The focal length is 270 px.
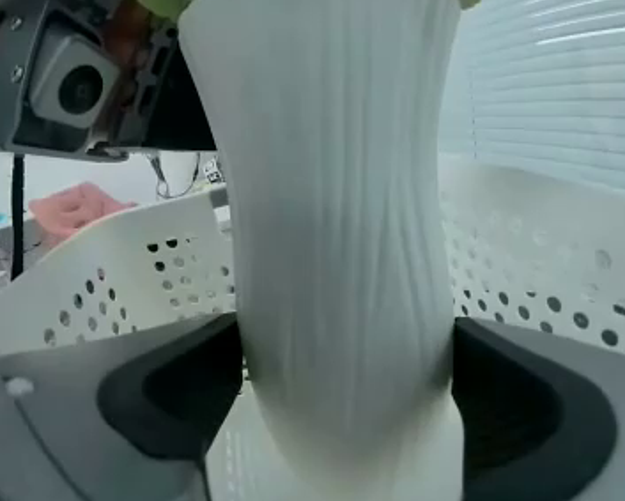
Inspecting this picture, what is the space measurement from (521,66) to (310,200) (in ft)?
1.519

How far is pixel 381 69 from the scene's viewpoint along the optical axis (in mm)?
46

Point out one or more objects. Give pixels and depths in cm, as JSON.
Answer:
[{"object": "vase", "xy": [339, 208], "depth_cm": 5.7}]

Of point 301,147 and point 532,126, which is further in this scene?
point 532,126

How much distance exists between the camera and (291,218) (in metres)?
0.060

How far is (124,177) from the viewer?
6.472ft

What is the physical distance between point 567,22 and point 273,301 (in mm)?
470

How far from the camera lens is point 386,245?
0.195 ft

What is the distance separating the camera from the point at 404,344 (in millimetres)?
66

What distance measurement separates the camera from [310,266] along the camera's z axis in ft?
0.205

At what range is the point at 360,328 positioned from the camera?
0.064 meters

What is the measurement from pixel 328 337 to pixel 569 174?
1.438 ft

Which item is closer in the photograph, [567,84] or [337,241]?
[337,241]

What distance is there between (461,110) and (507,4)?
213mm

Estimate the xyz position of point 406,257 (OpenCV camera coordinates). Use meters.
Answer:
(0.022, 0.002, 0.061)

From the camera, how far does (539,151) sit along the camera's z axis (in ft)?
1.006

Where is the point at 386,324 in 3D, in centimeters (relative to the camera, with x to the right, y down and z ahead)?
(1.8, 1.9, 6.4)

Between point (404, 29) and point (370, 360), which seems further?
point (370, 360)
